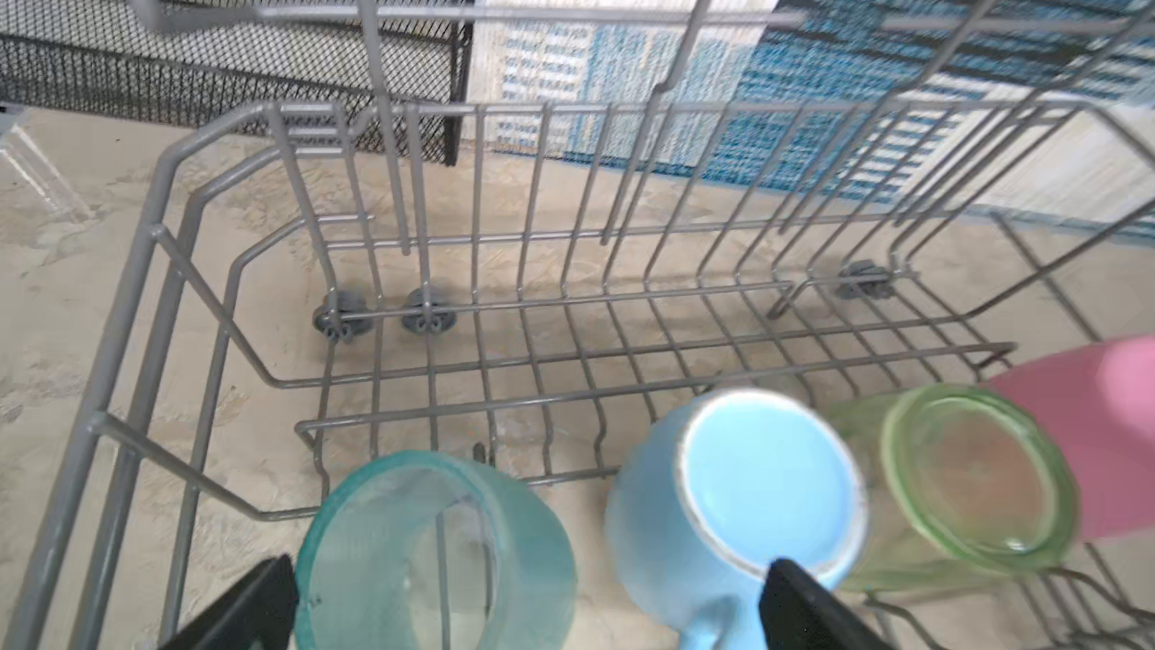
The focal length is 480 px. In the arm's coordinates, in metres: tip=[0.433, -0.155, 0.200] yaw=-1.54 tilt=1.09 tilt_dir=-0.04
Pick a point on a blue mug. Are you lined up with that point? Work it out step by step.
Blue mug: pixel (737, 490)
Where the gripper would land if it went straight down: (505, 606)
Gap right in the picture ≈ 0.074 m
Gap up in the picture ≈ 0.031 m
Picture right, in the arm's axes = (cos(yaw), sin(yaw)) = (cos(-1.54), sin(-1.54)) = (0.031, -1.000)
Picture up, in the arm's axes = (-sin(yaw), cos(yaw)) = (1.000, 0.031)
Move = gap right × picture right + gap up × picture up = 0.074 × (0.031, -1.000) + 0.031 × (1.000, 0.031) = (0.033, -0.073) m
New position = tip + move = (0.433, -0.155) + (0.033, -0.073) = (0.466, -0.228) m
Distance to move = √(0.033² + (-0.073)²) = 0.080 m
Lined up (within 0.02 m)? 0.080 ≥ 0.02, so no
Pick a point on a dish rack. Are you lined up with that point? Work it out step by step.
Dish rack: pixel (742, 322)
Where the gripper would land if it went straight down: (505, 606)
Gap right in the picture ≈ 0.193 m
Gap up in the picture ≈ 0.190 m
Picture right, in the arm's axes = (cos(yaw), sin(yaw)) = (cos(-1.54), sin(-1.54)) = (0.031, -1.000)
Picture up, in the arm's axes = (-sin(yaw), cos(yaw)) = (1.000, 0.031)
Move = gap right × picture right + gap up × picture up = 0.193 × (0.031, -1.000) + 0.190 × (1.000, 0.031) = (0.196, -0.187) m
New position = tip + move = (0.433, -0.155) + (0.196, -0.187) = (0.629, -0.342) m
Distance to move = √(0.196² + (-0.187)²) = 0.271 m
Lined up (within 0.02 m)? 0.271 ≥ 0.02, so no
